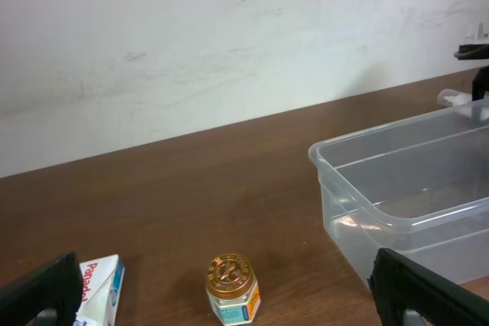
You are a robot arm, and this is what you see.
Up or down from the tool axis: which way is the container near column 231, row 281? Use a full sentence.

For pointing at the container near column 231, row 281, the required vertical shift in the tool frame is down.

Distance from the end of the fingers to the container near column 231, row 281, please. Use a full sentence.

From the end effector fingertips to the container near column 231, row 281 it is 154 mm.

